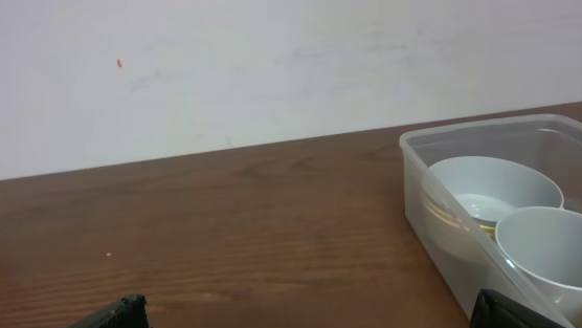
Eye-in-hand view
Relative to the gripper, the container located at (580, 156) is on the right.
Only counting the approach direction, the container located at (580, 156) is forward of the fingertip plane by 24 cm.
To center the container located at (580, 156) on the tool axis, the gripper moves 27 cm to the right and 4 cm down.
